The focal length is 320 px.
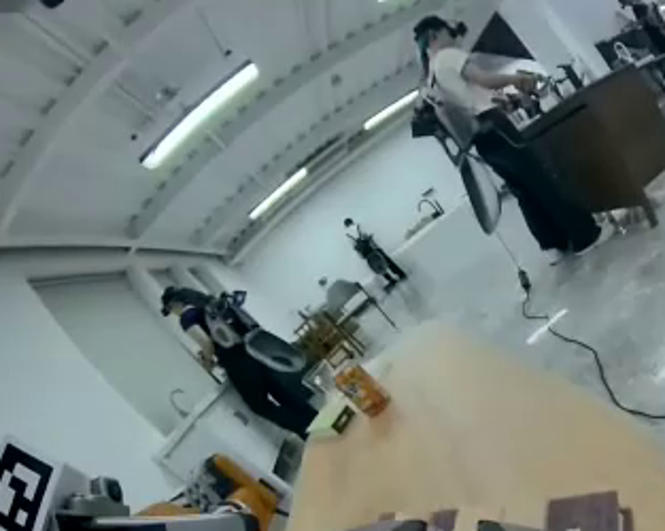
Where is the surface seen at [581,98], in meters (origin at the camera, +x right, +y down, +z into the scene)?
(1.051, -0.874, 1.209)

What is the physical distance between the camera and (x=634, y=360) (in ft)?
2.035

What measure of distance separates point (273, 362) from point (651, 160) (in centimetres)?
272.0

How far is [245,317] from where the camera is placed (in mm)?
2675

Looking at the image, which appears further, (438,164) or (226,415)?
(438,164)

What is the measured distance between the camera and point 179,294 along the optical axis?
2.681 meters

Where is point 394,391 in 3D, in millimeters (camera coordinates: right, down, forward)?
(117, 255, 615)

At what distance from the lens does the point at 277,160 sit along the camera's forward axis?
590.2cm

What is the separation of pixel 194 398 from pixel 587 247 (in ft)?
10.334

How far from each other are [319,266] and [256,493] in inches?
179.86

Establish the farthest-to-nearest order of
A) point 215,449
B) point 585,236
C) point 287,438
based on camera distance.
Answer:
1. point 287,438
2. point 215,449
3. point 585,236

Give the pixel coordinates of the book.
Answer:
[587,515]

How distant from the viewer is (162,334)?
3826 mm

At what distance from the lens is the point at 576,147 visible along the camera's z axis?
1.386m

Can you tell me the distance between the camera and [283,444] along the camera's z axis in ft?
7.943

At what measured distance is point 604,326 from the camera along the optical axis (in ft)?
2.818

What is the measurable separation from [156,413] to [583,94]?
3.648 meters

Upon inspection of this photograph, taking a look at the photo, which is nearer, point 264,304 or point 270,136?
point 270,136
